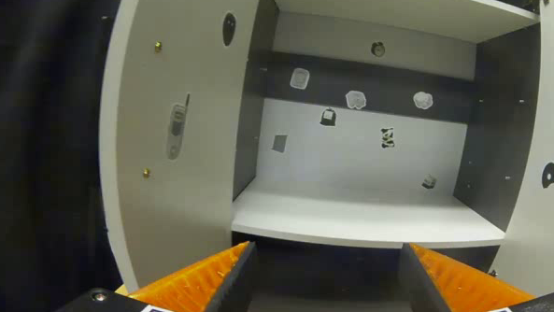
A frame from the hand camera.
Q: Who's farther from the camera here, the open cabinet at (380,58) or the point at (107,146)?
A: The open cabinet at (380,58)
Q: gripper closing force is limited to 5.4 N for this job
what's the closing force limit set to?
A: the closing force limit is 5.4 N.
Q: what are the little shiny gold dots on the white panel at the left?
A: they look like small brass-coloured screws or pegs on the cabinet door.
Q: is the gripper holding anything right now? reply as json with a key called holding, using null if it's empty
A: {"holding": null}
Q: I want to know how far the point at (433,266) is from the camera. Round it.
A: 11cm
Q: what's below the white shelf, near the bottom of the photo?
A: the gripper's two orange fingers are below the shelf, one on each side.
